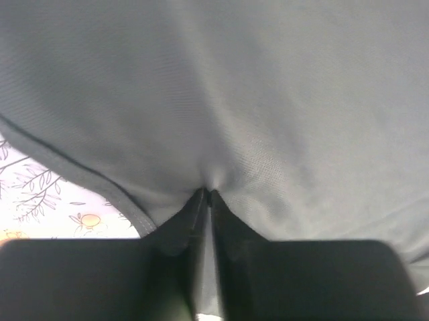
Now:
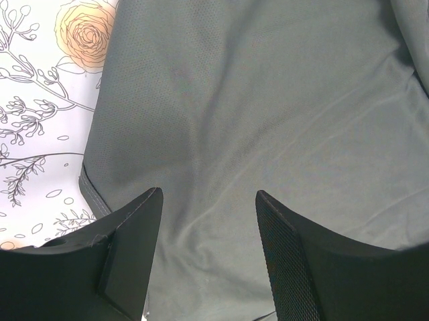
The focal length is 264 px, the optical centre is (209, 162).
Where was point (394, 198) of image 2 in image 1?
out of view
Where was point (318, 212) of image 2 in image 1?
[389, 171]
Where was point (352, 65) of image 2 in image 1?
out of view
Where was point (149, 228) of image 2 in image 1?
on the gripper
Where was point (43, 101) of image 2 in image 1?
out of view
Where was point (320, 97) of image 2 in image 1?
out of view
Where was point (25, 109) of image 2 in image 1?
out of view
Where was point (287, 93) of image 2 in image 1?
out of view
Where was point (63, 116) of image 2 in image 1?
out of view
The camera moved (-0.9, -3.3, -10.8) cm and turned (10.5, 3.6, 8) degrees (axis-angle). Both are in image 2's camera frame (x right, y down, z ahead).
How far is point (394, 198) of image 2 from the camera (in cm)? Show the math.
Match in image 1: out of view, so can't triangulate
Depth ≈ 31.4 cm
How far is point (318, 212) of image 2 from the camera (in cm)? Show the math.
Match in image 1: (389, 171)
Lens distortion: small
Without the rotation = (389, 171) rotated by (-10.5, -3.6, -8) degrees = (371, 195)
Shift in x = 371 - 318 = 53 px
Pixels from centre = 371 - 209 = 162 px
Depth = (focal length · move right - pixels from centre · move ahead) / shift = (264 · (-0.9) - 162 · (-10.8)) / 53 = (-237.6 - (-1749.6)) / 53 = 1512 / 53 = 28.5 cm
